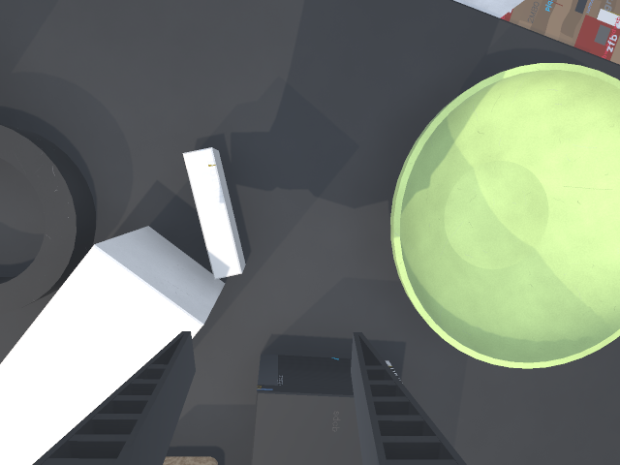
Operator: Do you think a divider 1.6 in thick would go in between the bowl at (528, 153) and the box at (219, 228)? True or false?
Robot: true
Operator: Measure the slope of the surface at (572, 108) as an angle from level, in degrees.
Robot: 49
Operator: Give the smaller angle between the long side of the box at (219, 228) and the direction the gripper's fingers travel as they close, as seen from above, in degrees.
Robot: 78
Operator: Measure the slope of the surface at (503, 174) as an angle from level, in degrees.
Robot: 0
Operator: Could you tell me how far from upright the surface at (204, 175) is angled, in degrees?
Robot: 90
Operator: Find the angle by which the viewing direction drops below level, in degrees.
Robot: 81
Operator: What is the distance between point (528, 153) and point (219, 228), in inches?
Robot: 7.9
